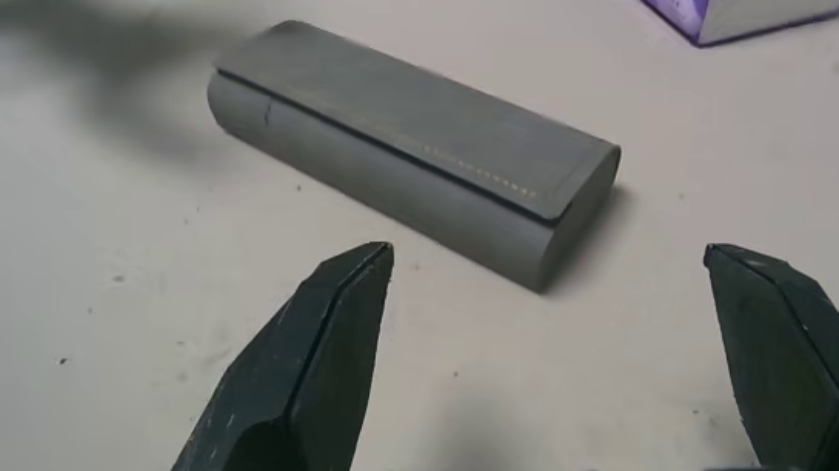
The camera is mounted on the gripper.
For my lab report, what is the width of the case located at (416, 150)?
About 5.8 cm
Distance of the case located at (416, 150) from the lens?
About 20.5 cm
